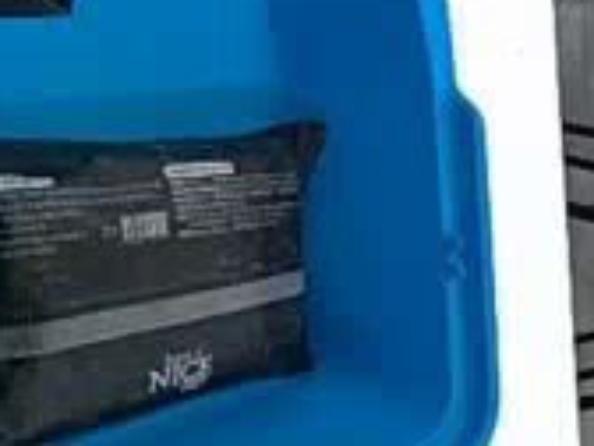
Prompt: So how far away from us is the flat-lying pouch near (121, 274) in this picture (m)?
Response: 0.211 meters from the camera.

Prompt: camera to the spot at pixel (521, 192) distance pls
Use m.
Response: I'd estimate 0.401 meters.

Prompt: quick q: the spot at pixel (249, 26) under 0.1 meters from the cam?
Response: Nope

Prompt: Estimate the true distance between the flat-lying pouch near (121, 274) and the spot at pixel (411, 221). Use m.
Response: About 0.098 meters, straight-line.

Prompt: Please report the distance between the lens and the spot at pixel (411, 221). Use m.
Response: Close to 0.256 meters.

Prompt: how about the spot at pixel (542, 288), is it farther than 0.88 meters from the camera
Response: Nope

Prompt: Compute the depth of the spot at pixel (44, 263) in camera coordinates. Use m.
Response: Roughly 0.197 meters.

